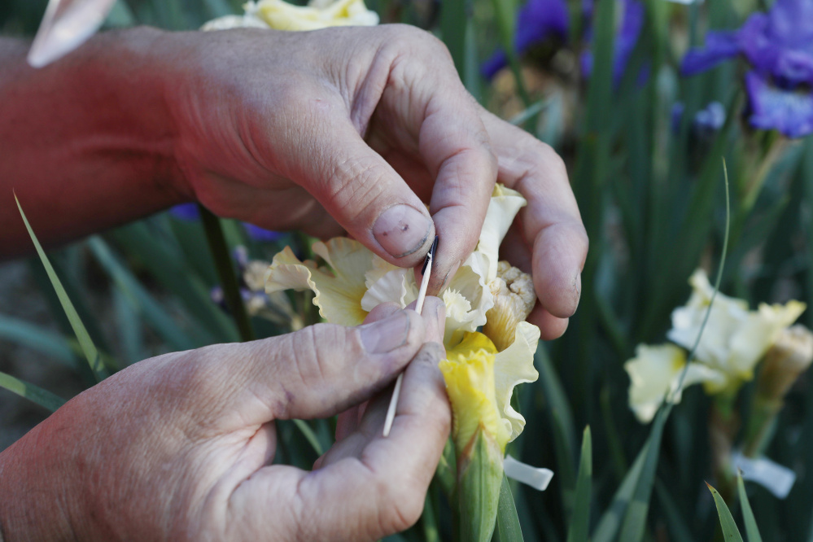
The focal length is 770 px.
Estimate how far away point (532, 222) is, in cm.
28.8
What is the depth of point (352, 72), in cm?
28.4
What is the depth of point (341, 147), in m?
0.257
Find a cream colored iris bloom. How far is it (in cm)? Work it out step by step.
Pixel: (463, 304)
Edges: (287, 248), (531, 356)
Apparent size = √((531 − 287)² + (356 − 248)²) = 267 px
Real size ≈ 8.9 cm
Depth = focal length × real size ÷ apparent size = 770 × 8.9 ÷ 267 = 25.7 cm
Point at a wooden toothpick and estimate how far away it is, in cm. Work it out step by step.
Pixel: (418, 310)
Edges: (384, 435), (436, 235)
Apparent size = √((436 − 384)² + (435 − 235)²) = 207 px
Real size ≈ 6.3 cm
Depth = focal length × real size ÷ apparent size = 770 × 6.3 ÷ 207 = 23.4 cm
